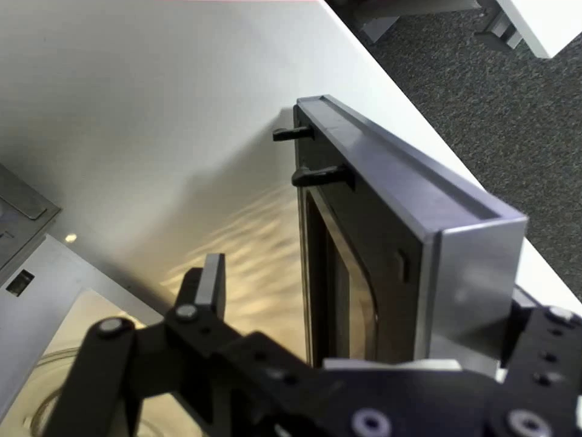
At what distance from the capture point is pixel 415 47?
125.5 centimetres

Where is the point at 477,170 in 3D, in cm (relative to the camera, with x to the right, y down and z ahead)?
(62.2, -16.2, 145.8)

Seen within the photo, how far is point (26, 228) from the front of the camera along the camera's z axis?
289 mm

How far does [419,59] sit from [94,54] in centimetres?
115.3

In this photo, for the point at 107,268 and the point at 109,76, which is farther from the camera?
the point at 107,268

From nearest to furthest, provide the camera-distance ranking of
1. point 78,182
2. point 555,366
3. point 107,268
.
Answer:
point 555,366
point 78,182
point 107,268

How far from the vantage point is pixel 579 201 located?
1571 millimetres

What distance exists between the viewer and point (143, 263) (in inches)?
15.19

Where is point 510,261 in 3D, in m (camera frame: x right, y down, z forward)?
(0.061, 0.012, 0.123)

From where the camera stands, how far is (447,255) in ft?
0.39

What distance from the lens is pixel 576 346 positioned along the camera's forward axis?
0.328 feet

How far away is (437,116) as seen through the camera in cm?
135.8

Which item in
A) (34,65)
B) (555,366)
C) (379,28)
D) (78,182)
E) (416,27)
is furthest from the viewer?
(416,27)

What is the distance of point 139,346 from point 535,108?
61.78 inches

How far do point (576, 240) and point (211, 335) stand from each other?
187.9cm

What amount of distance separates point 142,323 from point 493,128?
1.35 m

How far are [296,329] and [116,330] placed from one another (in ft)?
1.16

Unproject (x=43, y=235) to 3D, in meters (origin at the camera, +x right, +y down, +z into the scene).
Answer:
(-0.200, 0.013, 0.319)

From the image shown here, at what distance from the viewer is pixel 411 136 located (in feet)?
1.22

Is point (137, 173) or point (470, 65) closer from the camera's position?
point (137, 173)

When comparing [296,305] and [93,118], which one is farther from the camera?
[296,305]

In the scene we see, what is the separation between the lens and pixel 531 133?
1428mm

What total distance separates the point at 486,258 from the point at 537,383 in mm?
42
